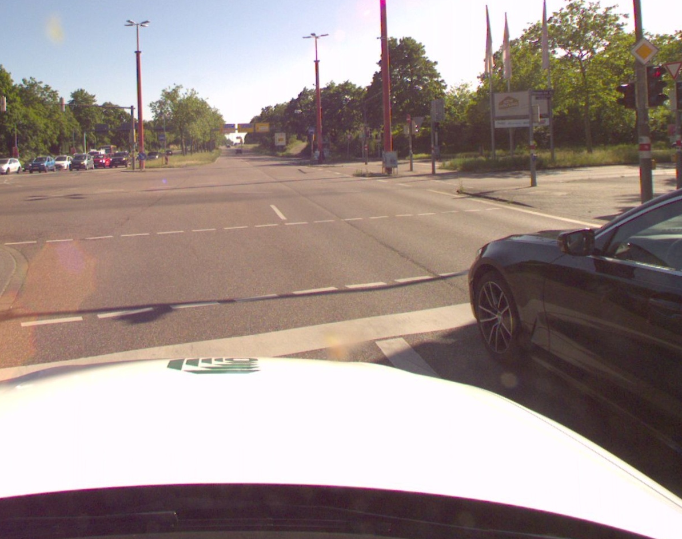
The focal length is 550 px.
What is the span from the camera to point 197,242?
368 inches

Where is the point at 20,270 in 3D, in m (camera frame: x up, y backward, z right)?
(-0.12, -6.94, -4.31)

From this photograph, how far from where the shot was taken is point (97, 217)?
39.9 feet

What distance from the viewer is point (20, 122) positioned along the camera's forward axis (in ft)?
202

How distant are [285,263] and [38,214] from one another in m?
8.29

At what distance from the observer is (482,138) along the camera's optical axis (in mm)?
70145

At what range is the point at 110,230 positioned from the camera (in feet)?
34.2

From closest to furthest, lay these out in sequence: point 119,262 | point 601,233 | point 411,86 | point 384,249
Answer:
1. point 601,233
2. point 119,262
3. point 384,249
4. point 411,86

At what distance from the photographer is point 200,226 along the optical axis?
11.2m

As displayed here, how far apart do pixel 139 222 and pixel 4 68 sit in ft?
196

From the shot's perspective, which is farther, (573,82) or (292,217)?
(573,82)

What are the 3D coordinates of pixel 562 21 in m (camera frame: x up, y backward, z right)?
(16.40, -39.16, 14.56)

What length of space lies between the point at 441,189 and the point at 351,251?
40.9 feet

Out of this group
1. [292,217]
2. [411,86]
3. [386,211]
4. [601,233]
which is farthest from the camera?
[411,86]

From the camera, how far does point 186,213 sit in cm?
1312

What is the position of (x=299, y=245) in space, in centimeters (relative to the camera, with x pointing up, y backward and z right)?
(36, -918, -71)

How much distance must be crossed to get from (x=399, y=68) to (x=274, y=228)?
198 ft

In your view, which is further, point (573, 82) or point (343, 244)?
point (573, 82)

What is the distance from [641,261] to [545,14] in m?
36.8

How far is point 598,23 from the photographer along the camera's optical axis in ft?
123

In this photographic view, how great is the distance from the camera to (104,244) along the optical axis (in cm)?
892

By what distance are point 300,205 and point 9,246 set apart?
8316mm

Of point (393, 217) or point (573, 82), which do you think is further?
point (573, 82)
